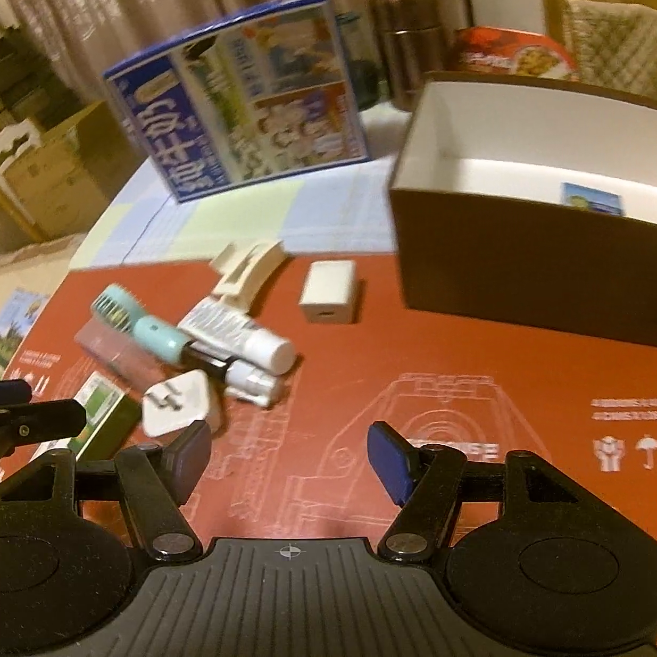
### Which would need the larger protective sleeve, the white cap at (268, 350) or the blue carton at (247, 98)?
the blue carton

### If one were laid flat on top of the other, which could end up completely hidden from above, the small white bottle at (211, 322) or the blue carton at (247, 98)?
the small white bottle

